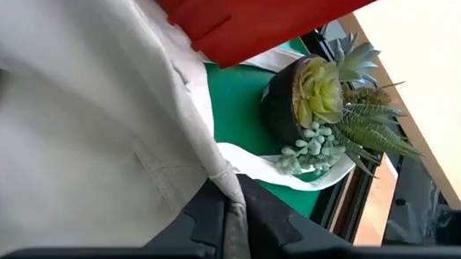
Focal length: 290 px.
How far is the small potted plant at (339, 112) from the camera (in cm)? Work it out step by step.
True size ≈ 11.3 cm
Edges: (278, 137), (386, 94)
Apparent size = sqrt((386 - 278)^2 + (137 - 94)^2) = 116 px
Depth = focal length * true size / apparent size = 290 * 11.3 / 116 = 28.2 cm
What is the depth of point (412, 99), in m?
0.580
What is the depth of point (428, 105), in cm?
62.8
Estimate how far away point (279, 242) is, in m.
0.063
